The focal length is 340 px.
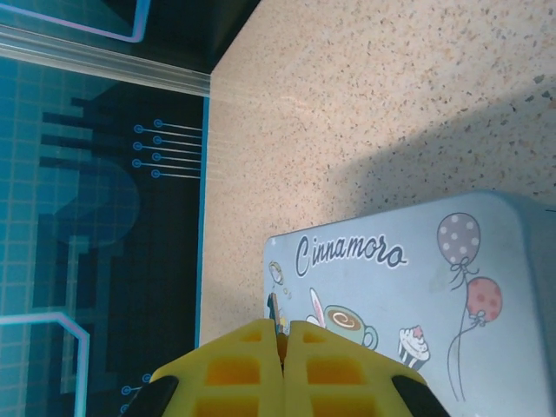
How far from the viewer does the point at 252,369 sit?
2.80 inches

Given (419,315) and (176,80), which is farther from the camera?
(176,80)

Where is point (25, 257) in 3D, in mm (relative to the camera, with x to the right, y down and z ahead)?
(-466, 84, 619)

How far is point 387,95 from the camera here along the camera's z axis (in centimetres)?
24.7

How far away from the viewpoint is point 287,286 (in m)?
0.21

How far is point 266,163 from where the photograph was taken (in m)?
0.43

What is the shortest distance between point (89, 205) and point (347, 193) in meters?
0.58

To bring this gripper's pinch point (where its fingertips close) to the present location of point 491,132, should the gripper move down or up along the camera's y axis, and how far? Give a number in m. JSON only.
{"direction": "up", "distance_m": 0.076}

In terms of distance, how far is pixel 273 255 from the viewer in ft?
0.75

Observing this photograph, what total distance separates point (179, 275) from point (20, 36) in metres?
0.54

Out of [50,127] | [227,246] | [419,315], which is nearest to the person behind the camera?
[419,315]

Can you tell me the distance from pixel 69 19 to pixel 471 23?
0.64m

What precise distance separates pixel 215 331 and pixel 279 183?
326 millimetres

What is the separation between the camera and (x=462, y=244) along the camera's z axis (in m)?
0.11

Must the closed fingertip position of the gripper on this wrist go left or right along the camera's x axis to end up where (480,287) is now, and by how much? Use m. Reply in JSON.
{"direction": "right", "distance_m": 0.059}

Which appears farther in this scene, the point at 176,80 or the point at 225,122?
the point at 176,80

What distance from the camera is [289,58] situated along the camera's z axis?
0.39 m

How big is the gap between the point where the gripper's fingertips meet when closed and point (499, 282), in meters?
0.06

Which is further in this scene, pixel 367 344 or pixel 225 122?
pixel 225 122

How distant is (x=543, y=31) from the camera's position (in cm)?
15.8

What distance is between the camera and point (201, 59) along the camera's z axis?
697 millimetres

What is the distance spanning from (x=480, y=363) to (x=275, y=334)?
6.6cm

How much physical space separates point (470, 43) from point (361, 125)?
94mm

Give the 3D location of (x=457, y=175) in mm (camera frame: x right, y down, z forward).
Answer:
(102, -21, 194)

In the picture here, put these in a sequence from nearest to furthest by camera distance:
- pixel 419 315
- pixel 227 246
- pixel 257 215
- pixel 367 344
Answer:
pixel 419 315 → pixel 367 344 → pixel 257 215 → pixel 227 246

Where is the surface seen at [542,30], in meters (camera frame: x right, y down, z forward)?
(0.124, -0.085, 0.159)

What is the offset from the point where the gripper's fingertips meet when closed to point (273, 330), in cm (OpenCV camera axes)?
(-0.3, -0.5, -1.0)
